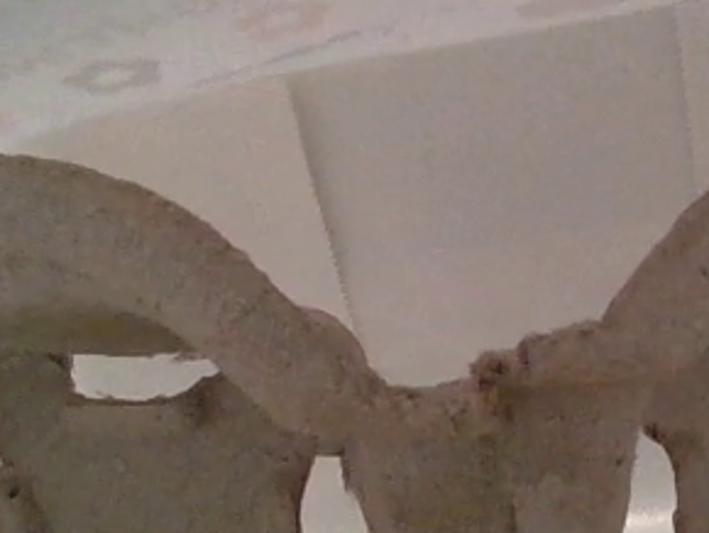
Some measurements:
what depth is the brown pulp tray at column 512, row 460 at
The brown pulp tray at column 512, row 460 sits about 69 millimeters away.
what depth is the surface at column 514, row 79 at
The surface at column 514, row 79 sits about 191 millimeters away.
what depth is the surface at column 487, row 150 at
The surface at column 487, row 150 sits about 196 millimeters away.
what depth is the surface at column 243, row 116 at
The surface at column 243, row 116 sits about 203 millimeters away.
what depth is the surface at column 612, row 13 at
The surface at column 612, row 13 sits about 181 millimeters away.
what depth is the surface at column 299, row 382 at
The surface at column 299, row 382 sits about 72 millimeters away.
